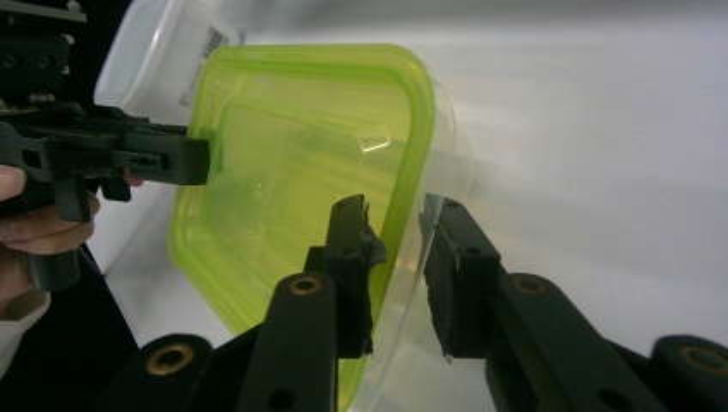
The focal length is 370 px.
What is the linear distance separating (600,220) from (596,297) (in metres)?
0.02

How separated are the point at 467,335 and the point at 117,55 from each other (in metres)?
0.37

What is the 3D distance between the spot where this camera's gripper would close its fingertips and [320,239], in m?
0.07

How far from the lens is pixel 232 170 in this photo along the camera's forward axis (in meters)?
0.19

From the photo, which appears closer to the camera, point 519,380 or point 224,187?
point 519,380

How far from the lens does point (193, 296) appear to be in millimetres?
257

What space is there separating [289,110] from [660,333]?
15.7 cm

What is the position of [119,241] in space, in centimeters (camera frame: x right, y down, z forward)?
(-24.1, 3.5, 36.7)

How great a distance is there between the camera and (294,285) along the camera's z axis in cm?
6.9

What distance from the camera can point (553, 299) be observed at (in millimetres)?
65

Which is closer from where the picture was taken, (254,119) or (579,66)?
(579,66)

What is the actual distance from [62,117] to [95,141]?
0.161ft

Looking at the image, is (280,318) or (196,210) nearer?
(280,318)

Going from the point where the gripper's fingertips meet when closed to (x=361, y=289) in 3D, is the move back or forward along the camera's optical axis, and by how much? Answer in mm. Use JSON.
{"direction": "back", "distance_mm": 40}

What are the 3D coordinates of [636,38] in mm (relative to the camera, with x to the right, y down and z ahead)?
(92, -56, 125)

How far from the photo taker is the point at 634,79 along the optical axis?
12.2cm

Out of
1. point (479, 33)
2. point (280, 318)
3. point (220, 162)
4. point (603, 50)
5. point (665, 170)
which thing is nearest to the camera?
point (280, 318)

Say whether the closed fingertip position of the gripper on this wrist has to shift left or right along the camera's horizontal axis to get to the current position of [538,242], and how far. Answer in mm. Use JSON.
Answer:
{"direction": "right", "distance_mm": 51}

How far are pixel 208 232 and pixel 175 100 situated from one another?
0.14 metres

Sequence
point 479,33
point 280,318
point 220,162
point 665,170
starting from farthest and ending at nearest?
point 220,162, point 479,33, point 665,170, point 280,318

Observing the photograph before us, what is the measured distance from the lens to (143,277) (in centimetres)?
31.2

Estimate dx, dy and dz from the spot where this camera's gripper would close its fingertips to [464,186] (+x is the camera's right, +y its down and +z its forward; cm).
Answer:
(3.1, -1.4, 3.5)

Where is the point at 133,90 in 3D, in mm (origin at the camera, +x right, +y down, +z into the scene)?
(-165, -83, 265)

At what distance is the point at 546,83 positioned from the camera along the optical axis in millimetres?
141

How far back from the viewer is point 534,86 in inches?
5.65

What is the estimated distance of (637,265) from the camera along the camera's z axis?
10.9 cm

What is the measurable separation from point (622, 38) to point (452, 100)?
6.4 cm
